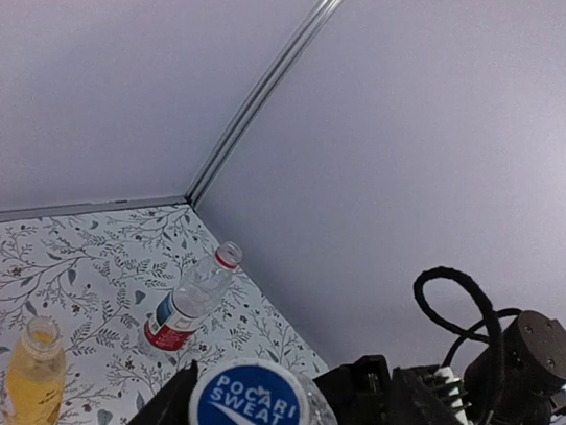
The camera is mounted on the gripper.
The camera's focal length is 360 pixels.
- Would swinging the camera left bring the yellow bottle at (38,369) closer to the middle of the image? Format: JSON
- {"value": "yes"}
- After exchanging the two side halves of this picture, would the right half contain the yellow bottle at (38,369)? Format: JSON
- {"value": "yes"}
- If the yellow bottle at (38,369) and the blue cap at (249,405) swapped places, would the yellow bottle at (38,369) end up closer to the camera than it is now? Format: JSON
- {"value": "yes"}
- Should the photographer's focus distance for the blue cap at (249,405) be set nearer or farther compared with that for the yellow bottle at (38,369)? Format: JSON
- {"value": "nearer"}
